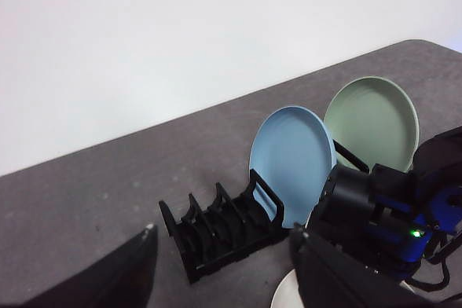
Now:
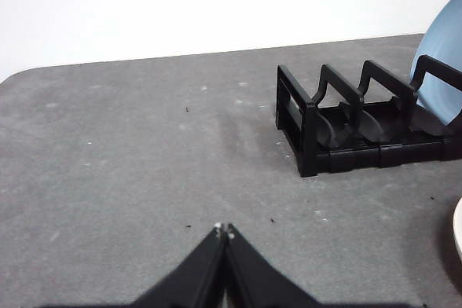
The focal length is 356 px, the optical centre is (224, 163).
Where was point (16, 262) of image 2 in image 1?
out of view
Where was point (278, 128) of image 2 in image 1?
[170, 235]
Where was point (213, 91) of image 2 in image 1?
[114, 199]
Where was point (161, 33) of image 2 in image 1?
[53, 138]
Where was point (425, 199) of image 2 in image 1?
[262, 284]
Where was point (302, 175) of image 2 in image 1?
[190, 283]
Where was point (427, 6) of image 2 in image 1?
[264, 69]
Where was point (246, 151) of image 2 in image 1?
hidden
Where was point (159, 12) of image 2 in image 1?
[47, 124]
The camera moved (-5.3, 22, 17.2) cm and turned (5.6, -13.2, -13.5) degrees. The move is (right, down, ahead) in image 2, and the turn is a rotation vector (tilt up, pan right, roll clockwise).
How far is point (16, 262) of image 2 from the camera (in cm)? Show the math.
Same point in image 1: out of view, so can't triangulate
Estimated depth ≈ 28.2 cm
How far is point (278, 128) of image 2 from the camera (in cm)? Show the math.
Same point in image 1: (170, 235)
Lens distortion: small
With the camera's turn undone = (170, 235) rotated by (-5.6, 13.2, 13.5) degrees = (232, 265)
Shift in y = 265 − 128 = 137 px
Pixels from centre = 265 − 163 = 102 px
Depth = (focal length × move down − pixels from centre × move ahead) ÷ shift = (356 × 22 − 102 × 17.2) ÷ 137 = (7832 − 1754.4) ÷ 137 = 6077.6 ÷ 137 = 44.4 cm
